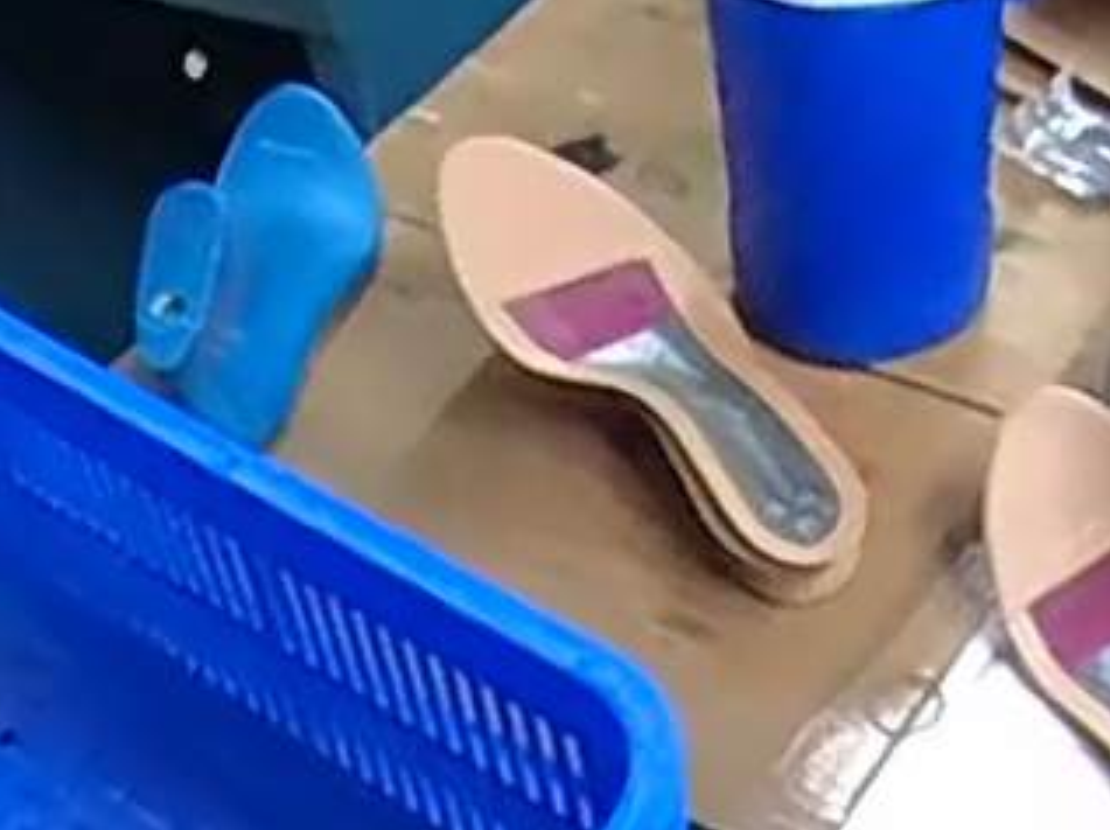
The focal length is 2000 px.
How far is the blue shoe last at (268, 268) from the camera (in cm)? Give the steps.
Endpoints: (338, 108), (171, 402)
Real size ≈ 15.8 cm
Size in pixels = sqrt((338 - 171)^2 + (402 - 108)^2) = 338 px
Depth = focal length * real size / size in pixels = 2000 * 15.8 / 338 = 93.5 cm
